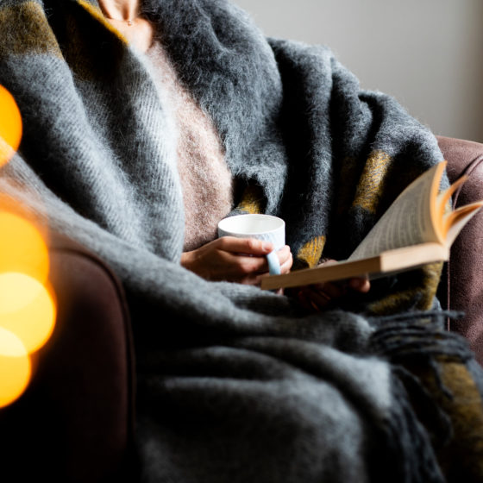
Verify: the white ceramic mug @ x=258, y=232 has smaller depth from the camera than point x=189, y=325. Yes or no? No.
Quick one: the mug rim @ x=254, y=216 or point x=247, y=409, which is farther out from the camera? Probably the mug rim @ x=254, y=216.
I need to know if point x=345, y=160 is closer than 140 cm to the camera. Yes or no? Yes.
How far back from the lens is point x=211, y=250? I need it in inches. About 35.8 in from the camera.
